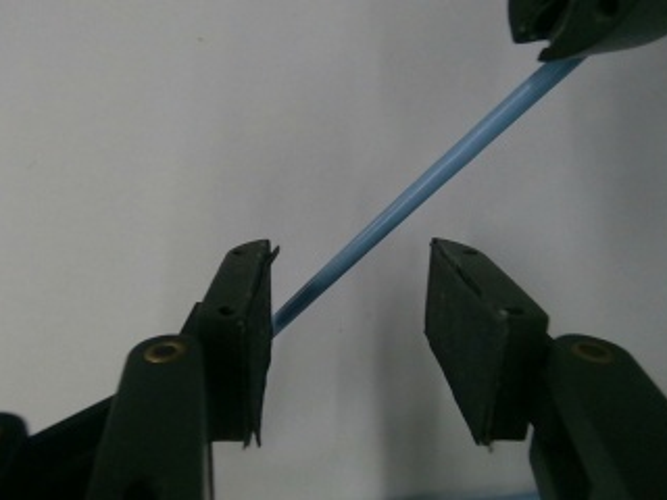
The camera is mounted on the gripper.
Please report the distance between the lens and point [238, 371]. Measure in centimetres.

The camera is 7.4cm from point [238, 371].

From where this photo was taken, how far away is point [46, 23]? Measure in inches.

It's roughly 9.9in from the lens.

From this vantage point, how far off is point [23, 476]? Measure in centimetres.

I'd estimate 5.4cm.

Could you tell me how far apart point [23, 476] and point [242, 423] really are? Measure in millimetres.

Approximately 32mm.

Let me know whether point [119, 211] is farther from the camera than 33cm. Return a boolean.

false

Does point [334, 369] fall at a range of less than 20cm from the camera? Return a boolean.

true

